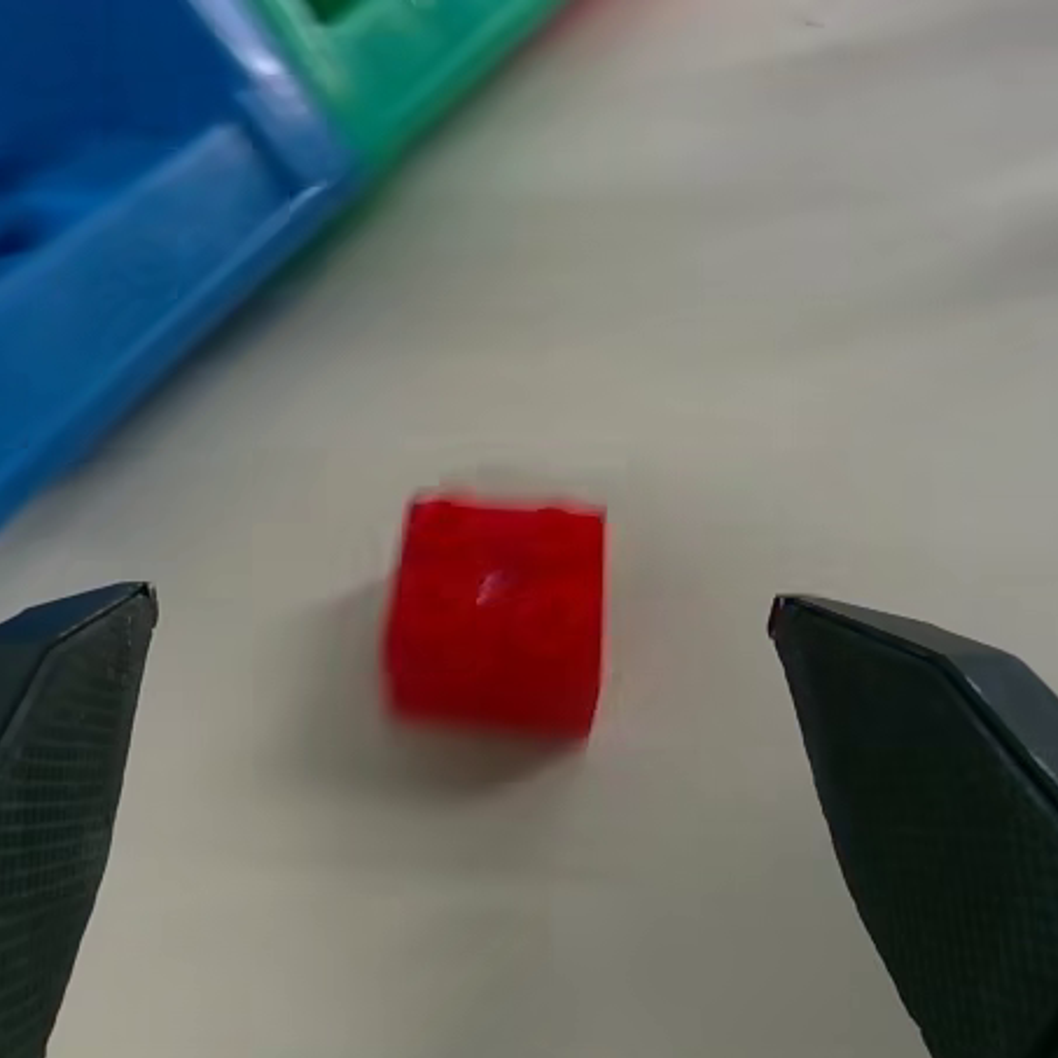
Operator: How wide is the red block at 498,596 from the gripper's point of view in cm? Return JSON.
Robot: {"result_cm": 3.2}
